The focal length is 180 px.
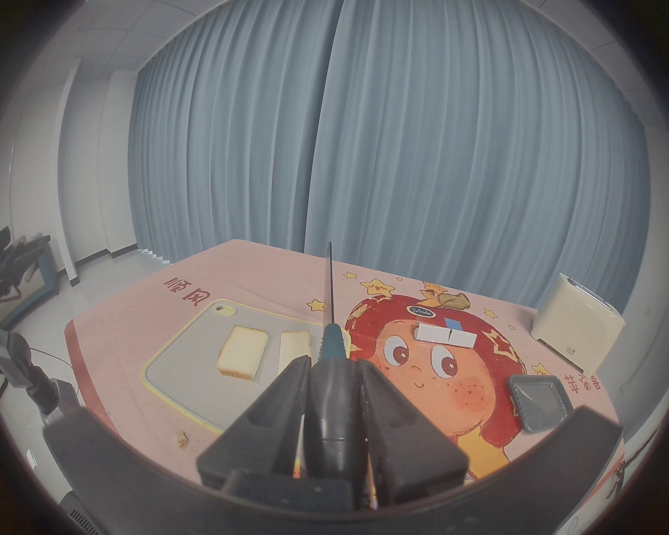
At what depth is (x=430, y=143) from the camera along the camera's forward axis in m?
0.697

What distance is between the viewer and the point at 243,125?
36.01 inches

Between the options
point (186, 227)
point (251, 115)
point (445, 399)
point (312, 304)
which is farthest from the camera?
point (186, 227)

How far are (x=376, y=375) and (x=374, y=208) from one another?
3.128 ft

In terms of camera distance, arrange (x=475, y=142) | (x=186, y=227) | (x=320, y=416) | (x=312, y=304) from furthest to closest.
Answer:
1. (x=186, y=227)
2. (x=475, y=142)
3. (x=312, y=304)
4. (x=320, y=416)

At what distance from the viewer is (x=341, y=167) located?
2.860ft

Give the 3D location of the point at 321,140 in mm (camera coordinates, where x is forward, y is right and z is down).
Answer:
(807, -61, -650)

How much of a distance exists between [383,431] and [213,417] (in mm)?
202

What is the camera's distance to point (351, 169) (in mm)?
852

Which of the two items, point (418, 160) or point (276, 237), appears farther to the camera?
point (276, 237)

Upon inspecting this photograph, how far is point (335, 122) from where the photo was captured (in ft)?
2.544

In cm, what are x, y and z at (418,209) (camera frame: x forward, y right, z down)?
(84.2, 43.1, -29.2)

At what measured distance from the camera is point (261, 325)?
0.270 m

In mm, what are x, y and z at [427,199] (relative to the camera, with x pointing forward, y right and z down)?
(807, 467, -340)

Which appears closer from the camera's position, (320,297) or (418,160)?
(320,297)

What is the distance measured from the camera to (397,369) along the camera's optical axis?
0.755 ft

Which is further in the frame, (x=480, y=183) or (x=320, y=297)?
(x=480, y=183)

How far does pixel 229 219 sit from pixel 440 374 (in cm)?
144.9

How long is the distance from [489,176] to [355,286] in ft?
2.954

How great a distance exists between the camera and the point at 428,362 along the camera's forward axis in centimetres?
24.1

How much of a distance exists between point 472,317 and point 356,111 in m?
0.989

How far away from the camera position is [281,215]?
3.507ft

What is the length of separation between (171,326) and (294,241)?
90.4 centimetres
